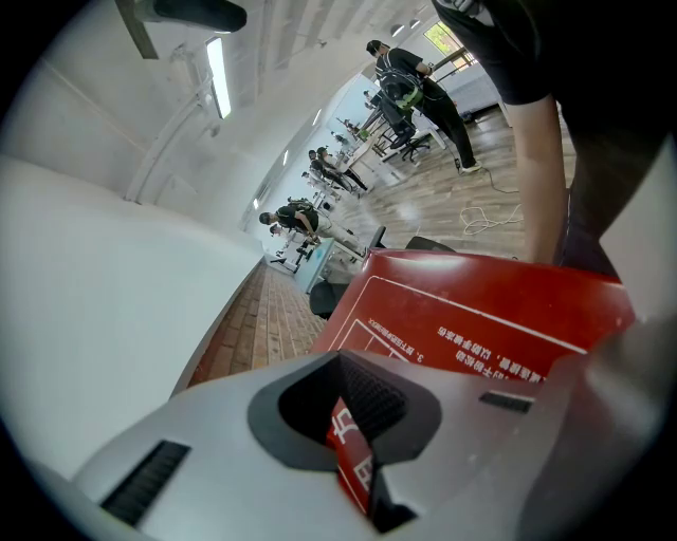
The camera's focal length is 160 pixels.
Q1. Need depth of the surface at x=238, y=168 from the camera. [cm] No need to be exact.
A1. 243 cm from the camera.

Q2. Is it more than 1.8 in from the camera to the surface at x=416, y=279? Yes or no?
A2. yes

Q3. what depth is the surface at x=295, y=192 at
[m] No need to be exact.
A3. That's 3.60 m.

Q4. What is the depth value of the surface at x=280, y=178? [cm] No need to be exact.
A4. That's 328 cm.

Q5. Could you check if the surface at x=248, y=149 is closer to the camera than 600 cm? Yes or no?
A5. yes

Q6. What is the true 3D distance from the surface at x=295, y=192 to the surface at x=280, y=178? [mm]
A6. It comes to 503 mm.

